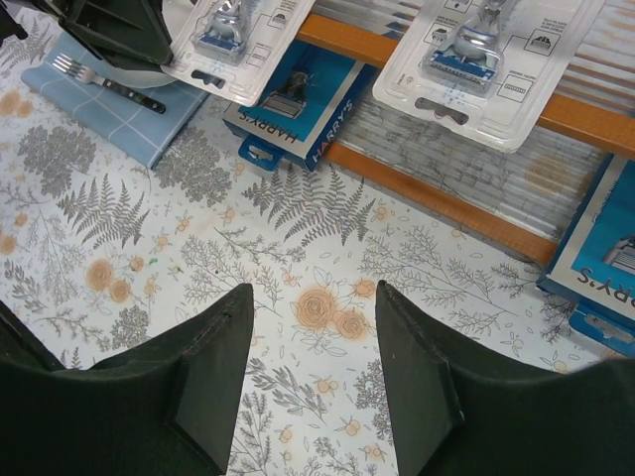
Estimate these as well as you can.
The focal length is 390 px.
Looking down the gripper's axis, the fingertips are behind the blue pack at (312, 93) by 11.6 in.
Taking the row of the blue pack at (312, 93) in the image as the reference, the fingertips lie below it.
